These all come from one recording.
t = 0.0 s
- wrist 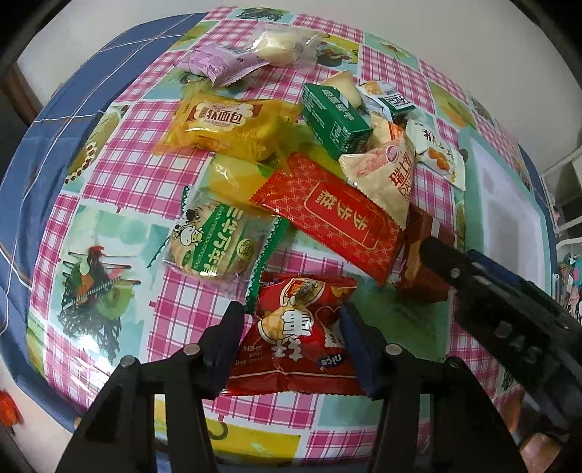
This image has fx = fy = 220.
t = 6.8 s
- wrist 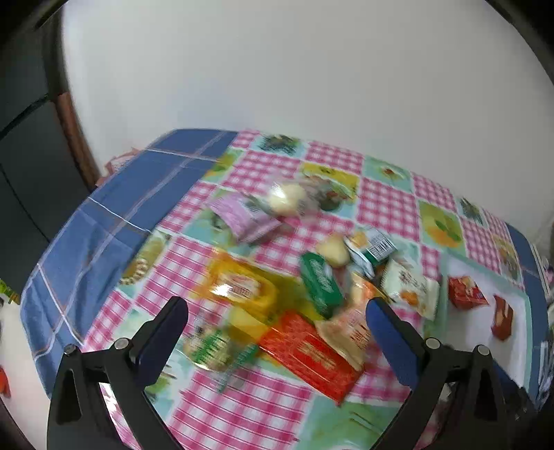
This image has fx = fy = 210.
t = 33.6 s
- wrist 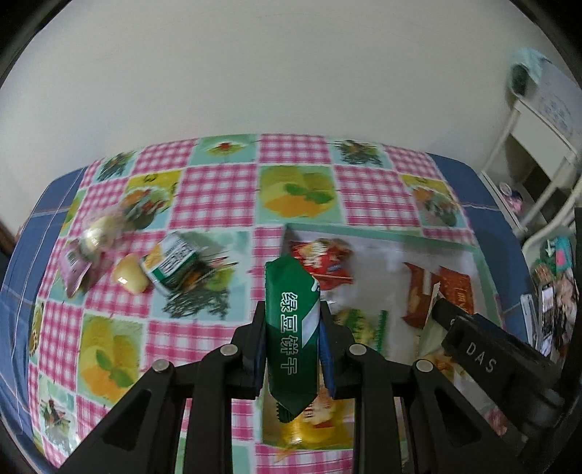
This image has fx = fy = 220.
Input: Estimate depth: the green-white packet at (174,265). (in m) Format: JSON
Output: {"estimate_m": 0.223}
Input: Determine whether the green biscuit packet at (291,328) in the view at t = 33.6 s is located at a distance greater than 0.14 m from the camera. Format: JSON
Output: {"estimate": false}
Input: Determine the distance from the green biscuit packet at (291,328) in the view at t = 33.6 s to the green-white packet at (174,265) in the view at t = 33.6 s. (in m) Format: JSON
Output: {"estimate_m": 0.181}
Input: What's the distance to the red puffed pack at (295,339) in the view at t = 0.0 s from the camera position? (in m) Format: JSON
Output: {"estimate_m": 0.097}
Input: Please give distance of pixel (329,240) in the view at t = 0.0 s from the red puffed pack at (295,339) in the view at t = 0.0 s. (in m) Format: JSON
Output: {"estimate_m": 0.075}
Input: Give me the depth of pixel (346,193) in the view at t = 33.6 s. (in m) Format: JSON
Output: {"estimate_m": 0.317}
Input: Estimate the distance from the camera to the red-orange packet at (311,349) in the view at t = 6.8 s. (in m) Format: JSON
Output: {"estimate_m": 0.199}
